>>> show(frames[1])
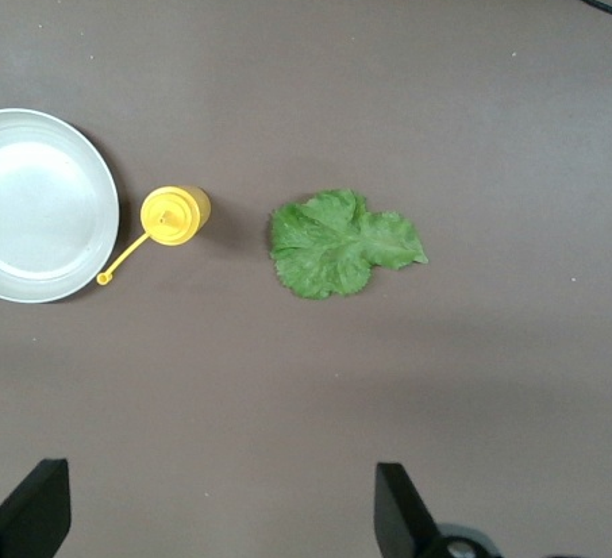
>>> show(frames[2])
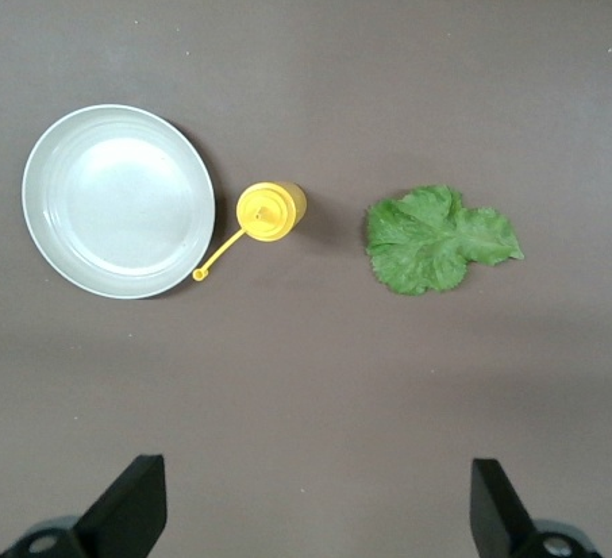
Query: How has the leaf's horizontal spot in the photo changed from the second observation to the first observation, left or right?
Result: left
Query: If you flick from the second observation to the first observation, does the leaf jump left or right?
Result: left
